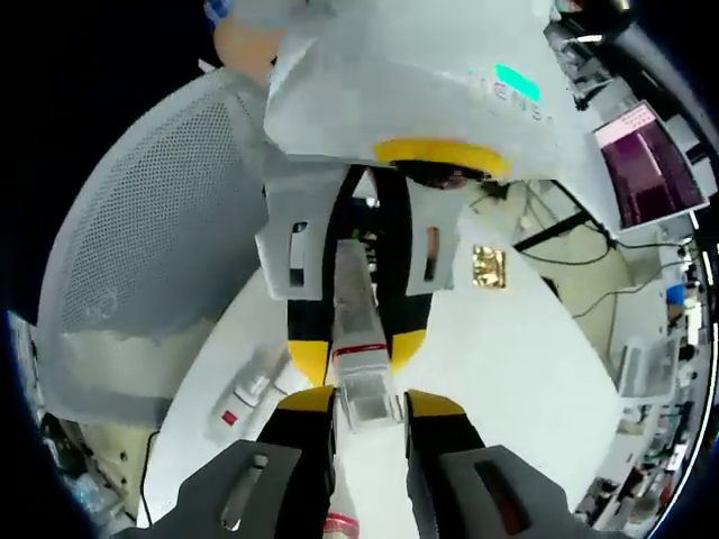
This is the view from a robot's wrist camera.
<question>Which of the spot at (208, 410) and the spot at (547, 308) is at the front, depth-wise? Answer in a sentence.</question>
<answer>It's the spot at (208, 410).</answer>
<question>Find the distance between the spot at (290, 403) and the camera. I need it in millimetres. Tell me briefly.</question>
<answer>Roughly 82 mm.</answer>
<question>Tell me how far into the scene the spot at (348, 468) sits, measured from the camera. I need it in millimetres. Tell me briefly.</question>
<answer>Depth: 227 mm.</answer>
